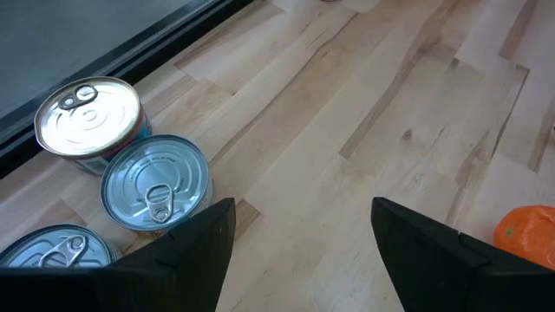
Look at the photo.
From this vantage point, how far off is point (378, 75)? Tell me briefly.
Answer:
The camera is separated from point (378, 75) by 34.1 centimeters.
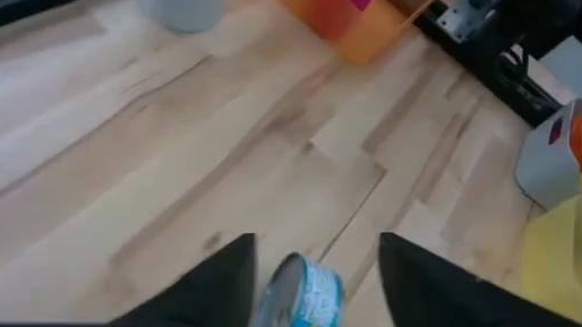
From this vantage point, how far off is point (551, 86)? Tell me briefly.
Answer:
The camera is separated from point (551, 86) by 62.5 centimeters.
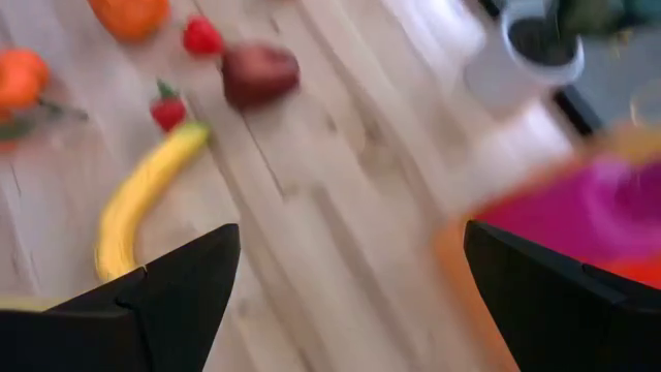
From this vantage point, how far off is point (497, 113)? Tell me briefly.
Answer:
The camera is separated from point (497, 113) by 40.3 centimeters.
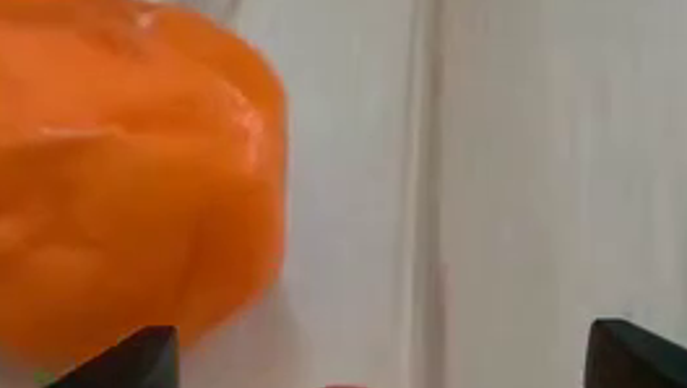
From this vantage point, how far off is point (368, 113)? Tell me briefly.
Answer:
The camera is separated from point (368, 113) by 21.6 centimeters.
